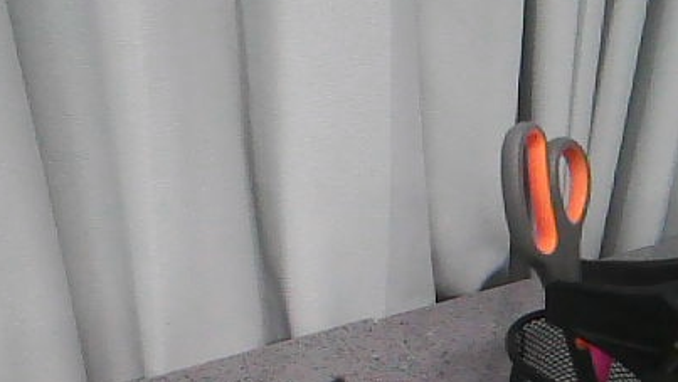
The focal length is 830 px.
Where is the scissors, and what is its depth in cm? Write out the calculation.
Pixel: (545, 222)
Opposite edges: (545, 137), (545, 285)
Size in the image = 285 - 137 = 148 px
Physical size: about 7.6 cm
Distance from the camera = focal length * physical size / size in the image = 830 * 7.6 / 148 = 42.6 cm
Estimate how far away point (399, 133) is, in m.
0.587
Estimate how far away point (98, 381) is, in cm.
58.9
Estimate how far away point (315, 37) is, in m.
0.536
